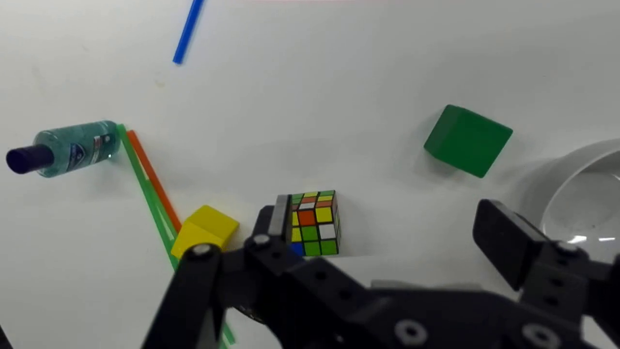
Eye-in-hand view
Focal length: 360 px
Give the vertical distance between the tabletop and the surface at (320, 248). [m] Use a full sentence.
Relative to the tabletop, the height of the surface at (320, 248) is 0.052m.
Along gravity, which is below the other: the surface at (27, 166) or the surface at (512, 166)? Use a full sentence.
Of the surface at (27, 166) and the surface at (512, 166), the surface at (512, 166) is lower.
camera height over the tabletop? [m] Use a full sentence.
The camera is 0.381m above the tabletop.
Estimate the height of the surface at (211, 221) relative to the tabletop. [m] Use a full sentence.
The surface at (211, 221) is 0.020m above the tabletop.
